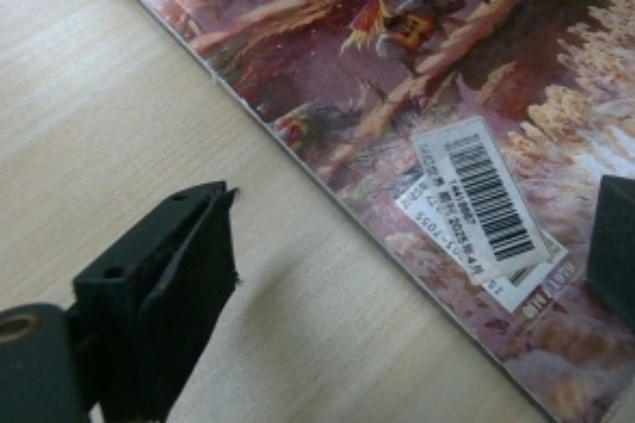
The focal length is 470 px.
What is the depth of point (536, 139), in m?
0.117
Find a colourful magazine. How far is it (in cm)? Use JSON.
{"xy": [603, 44], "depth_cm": 12.9}
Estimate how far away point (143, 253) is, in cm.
6.7
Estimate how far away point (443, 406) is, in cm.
9.7
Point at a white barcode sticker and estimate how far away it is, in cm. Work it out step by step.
Location: (482, 208)
Edges: (449, 128), (512, 272)
Apparent size = √((512 − 449)² + (272 − 128)²) = 157 px
Real size ≈ 3.9 cm
Distance = focal length × real size / apparent size = 470 × 3.9 / 157 = 11.7 cm
